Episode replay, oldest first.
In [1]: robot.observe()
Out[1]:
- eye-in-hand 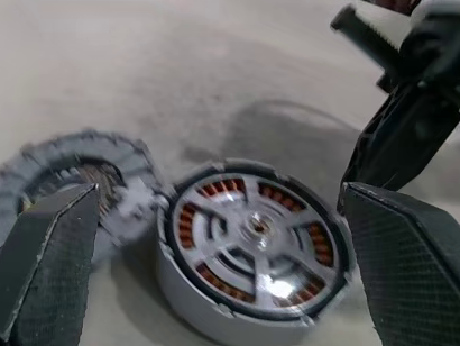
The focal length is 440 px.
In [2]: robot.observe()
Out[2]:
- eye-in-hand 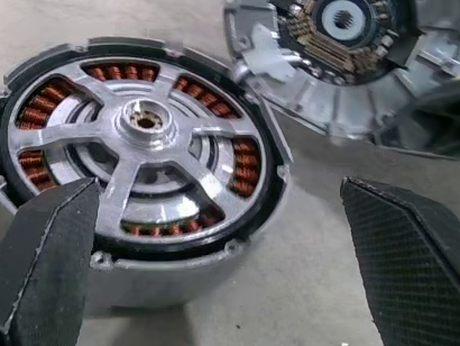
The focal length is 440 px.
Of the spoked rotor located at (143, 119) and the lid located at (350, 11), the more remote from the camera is the lid.
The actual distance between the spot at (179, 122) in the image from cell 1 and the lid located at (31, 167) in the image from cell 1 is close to 10.1 cm.
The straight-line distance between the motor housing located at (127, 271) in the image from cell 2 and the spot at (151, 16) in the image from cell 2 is 14.4 cm.
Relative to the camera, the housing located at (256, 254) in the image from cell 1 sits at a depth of 17.9 cm.
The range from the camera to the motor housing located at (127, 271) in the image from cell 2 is 10.6 cm.
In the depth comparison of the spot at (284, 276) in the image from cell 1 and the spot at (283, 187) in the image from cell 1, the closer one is the spot at (284, 276) in the image from cell 1.
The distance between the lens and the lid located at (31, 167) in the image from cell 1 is 19.0 cm.
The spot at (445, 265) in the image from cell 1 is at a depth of 7.1 cm.
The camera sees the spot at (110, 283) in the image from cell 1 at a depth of 17.6 cm.
